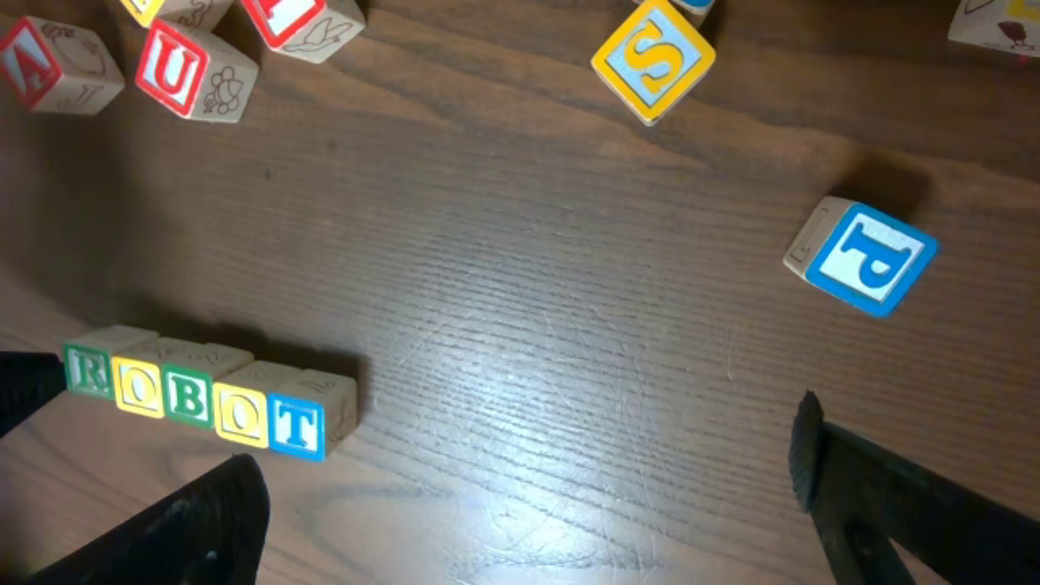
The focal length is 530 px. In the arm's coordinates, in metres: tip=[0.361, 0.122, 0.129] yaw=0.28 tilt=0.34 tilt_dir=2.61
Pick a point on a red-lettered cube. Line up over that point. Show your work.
Red-lettered cube: pixel (197, 73)
Going straight down, the gripper lands at: (591, 313)
Error right in the image: about -0.157 m
Error up in the image: about 0.097 m
Image right, in the arm's axes = (cos(yaw), sin(yaw)) = (cos(0.28), sin(0.28)) = (0.961, 0.276)
Image up, in the arm's axes = (-sin(yaw), cos(yaw)) = (-0.276, 0.961)
Move = error right * image right + error up * image up = -0.157 * (0.961, 0.276) + 0.097 * (-0.276, 0.961) = (-0.178, 0.050) m
Goal = tip + move = (0.361, 0.122) + (-0.178, 0.050) = (0.183, 0.172) m
Distance to move = sqrt((-0.178)^2 + 0.050^2) = 0.185 m
Already lined up (within 0.02 m)? 0.185 >= 0.02, so no
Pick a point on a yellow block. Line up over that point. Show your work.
Yellow block: pixel (138, 379)
Going straight down, the gripper lands at: (591, 313)
Error right in the image: about -0.218 m
Error up in the image: about -0.041 m
Image right, in the arm's axes = (cos(yaw), sin(yaw)) = (cos(0.28), sin(0.28)) = (0.961, 0.276)
Image up, in the arm's axes = (-sin(yaw), cos(yaw)) = (-0.276, 0.961)
Move = error right * image right + error up * image up = -0.218 * (0.961, 0.276) + (-0.041) * (-0.276, 0.961) = (-0.198, -0.100) m
Goal = tip + move = (0.361, 0.122) + (-0.198, -0.100) = (0.163, 0.022) m
Distance to move = sqrt((-0.198)^2 + (-0.100)^2) = 0.222 m
Already lined up (within 0.02 m)? 0.222 >= 0.02, so no
